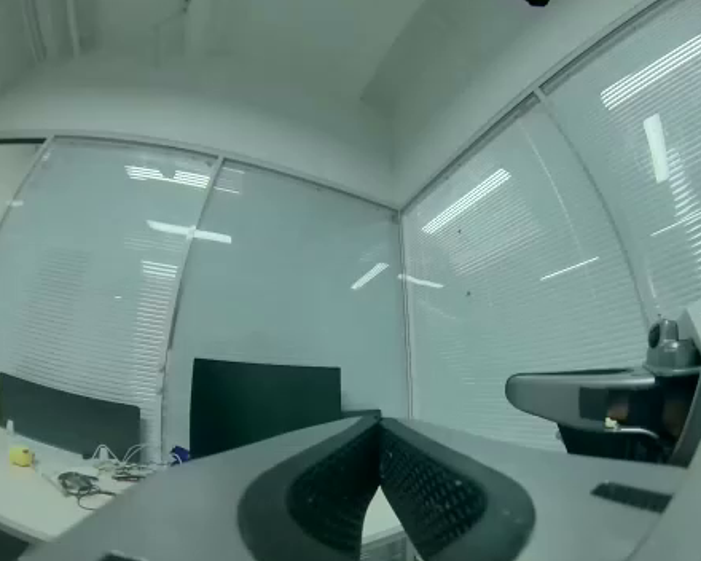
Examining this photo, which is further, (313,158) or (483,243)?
(313,158)

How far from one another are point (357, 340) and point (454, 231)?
0.780 m

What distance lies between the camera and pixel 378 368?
124.6 cm

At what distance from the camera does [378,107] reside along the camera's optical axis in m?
2.145

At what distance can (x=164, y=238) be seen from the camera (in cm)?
104.2

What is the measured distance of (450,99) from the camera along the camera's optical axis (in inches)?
56.61

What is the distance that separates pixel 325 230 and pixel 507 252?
0.976 metres

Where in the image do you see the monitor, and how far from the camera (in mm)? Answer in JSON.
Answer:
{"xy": [265, 405], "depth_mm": 822}

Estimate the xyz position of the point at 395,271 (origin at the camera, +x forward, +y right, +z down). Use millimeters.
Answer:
(1525, 290, -58)

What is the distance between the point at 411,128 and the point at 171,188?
179.8cm

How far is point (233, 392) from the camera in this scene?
77.9 centimetres

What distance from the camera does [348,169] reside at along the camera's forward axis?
1.641 metres

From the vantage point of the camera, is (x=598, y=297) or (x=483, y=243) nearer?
(x=598, y=297)

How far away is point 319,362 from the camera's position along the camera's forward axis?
3.749ft

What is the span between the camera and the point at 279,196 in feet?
4.504

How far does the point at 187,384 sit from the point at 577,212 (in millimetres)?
1668

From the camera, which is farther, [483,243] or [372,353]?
[372,353]

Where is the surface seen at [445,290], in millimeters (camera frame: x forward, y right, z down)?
(1184, 490, 50)
